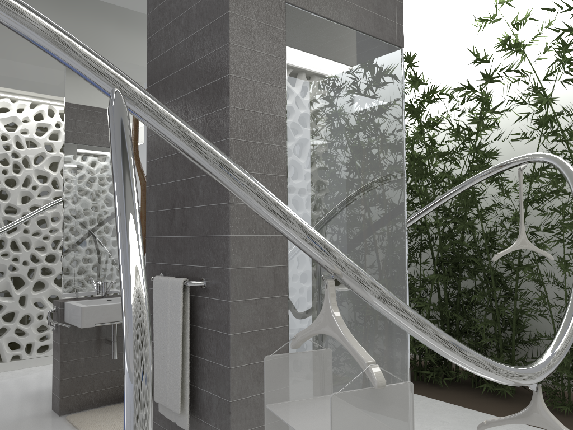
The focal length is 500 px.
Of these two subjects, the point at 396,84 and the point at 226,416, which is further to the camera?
the point at 396,84

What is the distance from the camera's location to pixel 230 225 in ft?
6.65

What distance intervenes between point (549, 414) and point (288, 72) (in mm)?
1674

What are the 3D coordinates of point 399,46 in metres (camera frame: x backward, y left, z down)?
(-2.82, -0.64, -0.96)

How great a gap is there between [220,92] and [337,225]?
844 mm

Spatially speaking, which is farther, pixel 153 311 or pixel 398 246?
pixel 398 246

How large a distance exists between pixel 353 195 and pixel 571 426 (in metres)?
2.99

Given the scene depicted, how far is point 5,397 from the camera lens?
4183 mm

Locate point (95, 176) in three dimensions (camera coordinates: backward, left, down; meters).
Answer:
(-4.08, 1.57, -0.32)

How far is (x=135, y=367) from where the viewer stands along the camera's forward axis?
0.68 meters

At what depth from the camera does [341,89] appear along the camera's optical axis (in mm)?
2495

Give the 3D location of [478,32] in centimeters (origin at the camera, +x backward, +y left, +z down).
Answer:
(-511, -198, -188)

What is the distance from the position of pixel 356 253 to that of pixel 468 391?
10.3 feet

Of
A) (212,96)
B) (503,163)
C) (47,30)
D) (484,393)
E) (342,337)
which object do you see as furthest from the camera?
(484,393)

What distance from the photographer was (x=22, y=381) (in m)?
4.67

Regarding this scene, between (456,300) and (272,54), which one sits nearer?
(272,54)

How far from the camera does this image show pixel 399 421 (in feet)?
3.43

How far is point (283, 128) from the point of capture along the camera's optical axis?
87.9 inches

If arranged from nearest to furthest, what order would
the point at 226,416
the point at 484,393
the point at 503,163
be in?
the point at 226,416
the point at 503,163
the point at 484,393

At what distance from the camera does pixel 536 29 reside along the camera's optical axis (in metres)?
5.14

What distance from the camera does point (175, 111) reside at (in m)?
2.41

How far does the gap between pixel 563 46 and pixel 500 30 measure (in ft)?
5.02

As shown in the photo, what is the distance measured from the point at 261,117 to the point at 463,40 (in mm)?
4522
